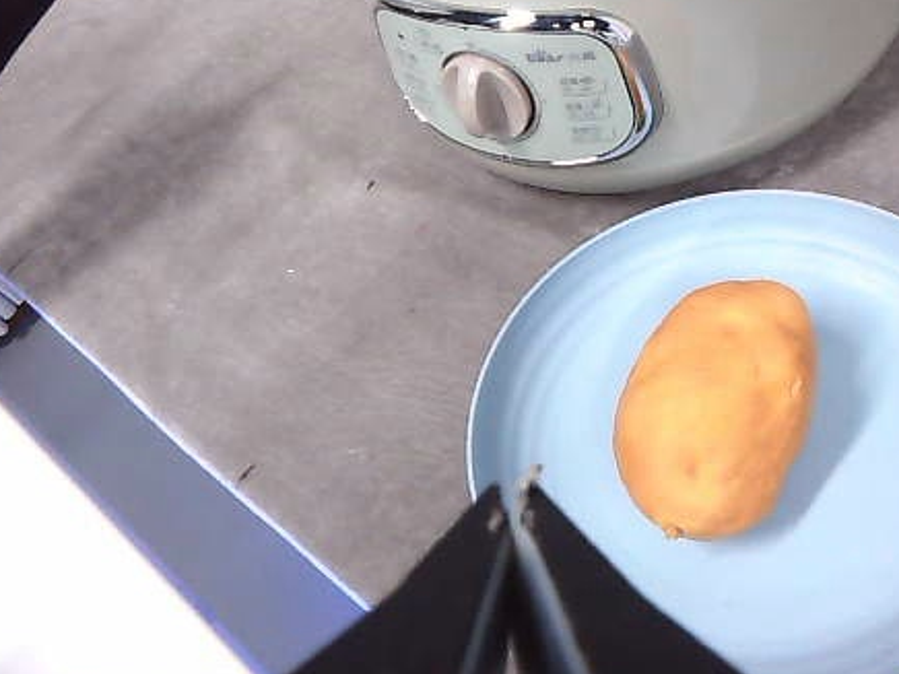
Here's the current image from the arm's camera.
Q: Is the potato narrow enough relative to a 1 inch gripper opening?
A: No.
Q: which way should the potato move sideways to be horizontally centered in the image? one word please.
A: Left.
